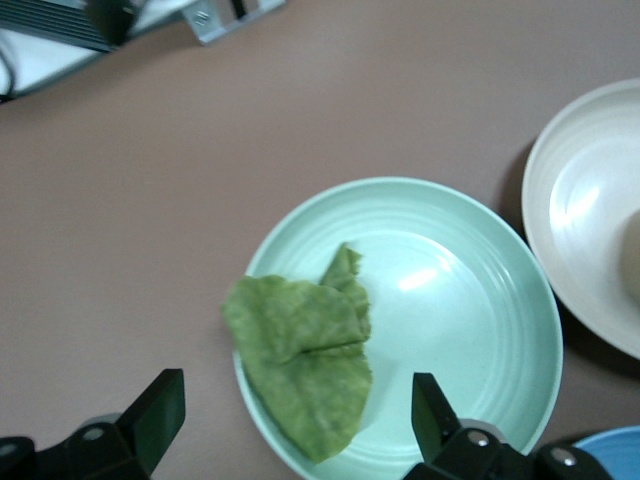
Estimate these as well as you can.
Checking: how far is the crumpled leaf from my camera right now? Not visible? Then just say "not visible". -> 23.9 cm
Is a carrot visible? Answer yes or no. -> no
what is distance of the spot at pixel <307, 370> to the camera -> 23.7 cm
